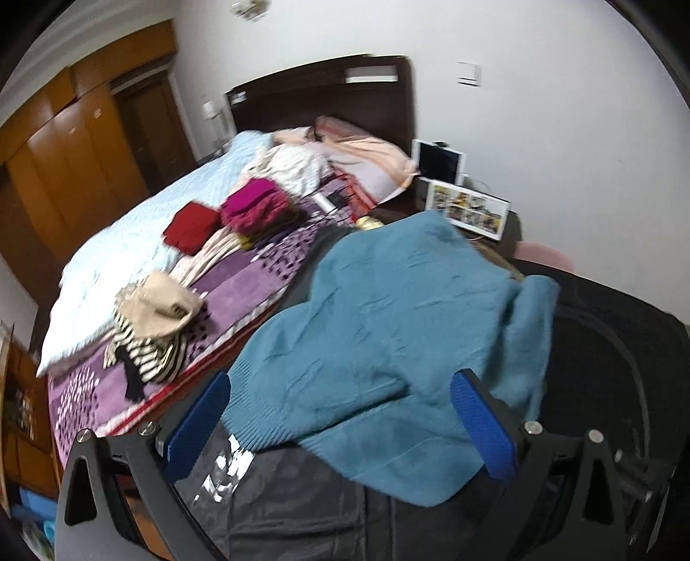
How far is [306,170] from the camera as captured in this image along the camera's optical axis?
1.190 m

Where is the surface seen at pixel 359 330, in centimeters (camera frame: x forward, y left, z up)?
(31.4, -2.2, -4.2)

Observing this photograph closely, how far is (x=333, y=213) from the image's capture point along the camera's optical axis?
3.467ft

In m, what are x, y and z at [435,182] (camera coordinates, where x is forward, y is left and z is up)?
(0.836, -0.333, 0.398)

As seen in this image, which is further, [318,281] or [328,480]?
[318,281]

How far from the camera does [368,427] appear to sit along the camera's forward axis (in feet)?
0.886

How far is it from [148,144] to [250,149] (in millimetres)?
2520

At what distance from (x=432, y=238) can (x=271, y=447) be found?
359mm

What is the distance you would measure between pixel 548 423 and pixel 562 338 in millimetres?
161

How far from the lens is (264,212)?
3.037 ft

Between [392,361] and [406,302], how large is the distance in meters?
0.072

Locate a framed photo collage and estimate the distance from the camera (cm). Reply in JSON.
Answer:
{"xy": [468, 209], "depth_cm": 80.4}

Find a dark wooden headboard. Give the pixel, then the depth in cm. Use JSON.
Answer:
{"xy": [318, 99], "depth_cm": 114.6}

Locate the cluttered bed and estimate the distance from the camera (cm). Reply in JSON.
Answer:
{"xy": [241, 285], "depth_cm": 88.3}

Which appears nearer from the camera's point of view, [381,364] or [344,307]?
[381,364]

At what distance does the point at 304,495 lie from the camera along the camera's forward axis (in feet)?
0.861

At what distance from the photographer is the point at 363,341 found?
0.971 ft

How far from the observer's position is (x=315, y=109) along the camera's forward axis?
3.951 feet

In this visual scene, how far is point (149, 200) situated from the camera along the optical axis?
140.9 cm

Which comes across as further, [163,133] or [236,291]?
[163,133]
